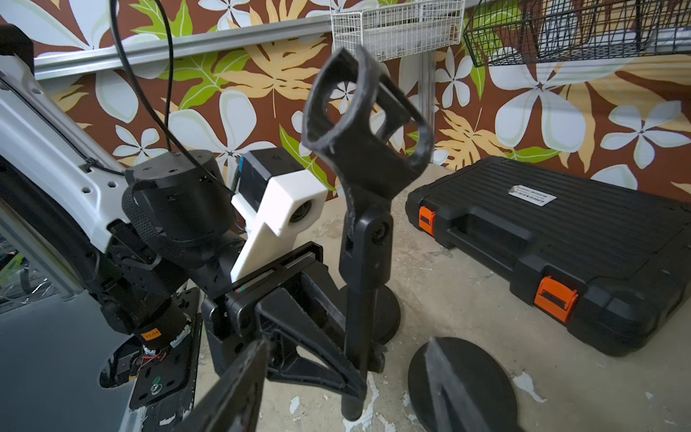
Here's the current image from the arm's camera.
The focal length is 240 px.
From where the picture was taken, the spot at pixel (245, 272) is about 6.8 inches away.
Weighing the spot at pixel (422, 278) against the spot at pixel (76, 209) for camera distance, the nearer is the spot at pixel (76, 209).
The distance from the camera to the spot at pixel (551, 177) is 18.4 inches.
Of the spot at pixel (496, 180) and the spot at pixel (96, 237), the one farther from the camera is the spot at pixel (496, 180).
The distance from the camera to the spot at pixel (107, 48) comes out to 17.6 inches.
